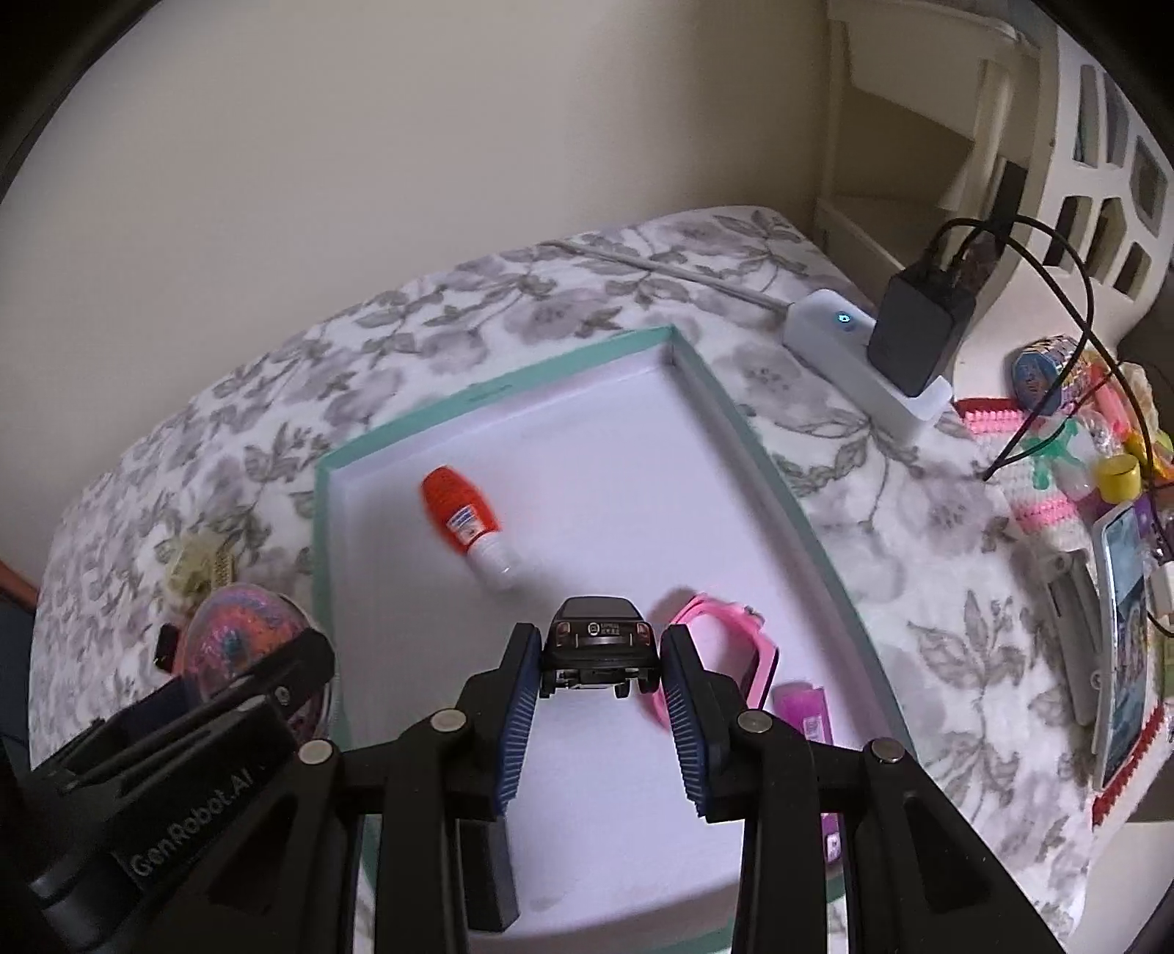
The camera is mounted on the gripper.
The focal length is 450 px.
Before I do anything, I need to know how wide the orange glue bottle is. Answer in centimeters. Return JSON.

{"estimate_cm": 2.6}

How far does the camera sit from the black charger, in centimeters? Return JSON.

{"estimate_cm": 15.9}

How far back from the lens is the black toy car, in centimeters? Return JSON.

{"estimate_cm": 11.6}

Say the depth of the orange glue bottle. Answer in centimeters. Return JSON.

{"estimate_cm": 21.4}

